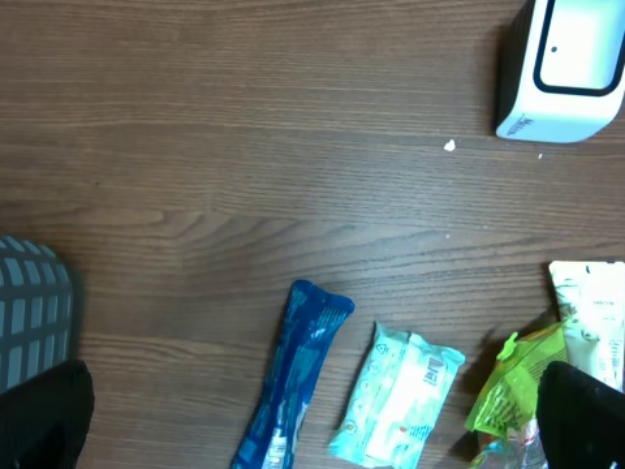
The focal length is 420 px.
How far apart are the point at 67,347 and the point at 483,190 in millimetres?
412

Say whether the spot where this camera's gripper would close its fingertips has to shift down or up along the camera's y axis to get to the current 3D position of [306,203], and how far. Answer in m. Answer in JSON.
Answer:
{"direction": "up", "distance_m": 0.064}

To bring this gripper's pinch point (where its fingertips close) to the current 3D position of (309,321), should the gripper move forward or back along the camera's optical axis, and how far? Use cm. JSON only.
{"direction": "forward", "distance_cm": 28.1}

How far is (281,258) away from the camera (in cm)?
41.3

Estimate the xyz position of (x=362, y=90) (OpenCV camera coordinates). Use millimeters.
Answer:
(50, -144, 424)

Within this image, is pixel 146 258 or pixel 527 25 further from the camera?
pixel 146 258

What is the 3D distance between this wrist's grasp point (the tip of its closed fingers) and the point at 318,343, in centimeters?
28.5

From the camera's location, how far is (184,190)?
16.50 inches

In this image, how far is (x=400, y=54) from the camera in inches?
16.79

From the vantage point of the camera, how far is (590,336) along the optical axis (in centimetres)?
39.2

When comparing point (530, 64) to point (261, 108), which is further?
point (261, 108)

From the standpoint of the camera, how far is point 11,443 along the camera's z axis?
67mm

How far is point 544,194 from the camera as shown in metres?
0.415

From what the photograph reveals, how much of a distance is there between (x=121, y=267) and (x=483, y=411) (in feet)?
1.173

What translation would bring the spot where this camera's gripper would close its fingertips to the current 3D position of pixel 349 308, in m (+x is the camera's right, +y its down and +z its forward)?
(0.035, 0.032, 0.288)

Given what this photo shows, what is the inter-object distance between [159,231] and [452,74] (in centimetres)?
33.1

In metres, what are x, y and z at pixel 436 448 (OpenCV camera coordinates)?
(0.118, 0.204, 0.400)

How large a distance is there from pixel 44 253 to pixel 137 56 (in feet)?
0.716

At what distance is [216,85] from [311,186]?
0.465 feet

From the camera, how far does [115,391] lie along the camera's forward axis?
1.326 ft

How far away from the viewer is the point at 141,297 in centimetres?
41.2

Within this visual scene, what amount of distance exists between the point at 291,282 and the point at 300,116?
0.540 feet

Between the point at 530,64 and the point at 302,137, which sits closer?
the point at 530,64

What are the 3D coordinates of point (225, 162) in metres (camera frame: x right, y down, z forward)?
(-0.086, -0.072, 0.421)

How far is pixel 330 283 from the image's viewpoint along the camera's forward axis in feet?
1.349
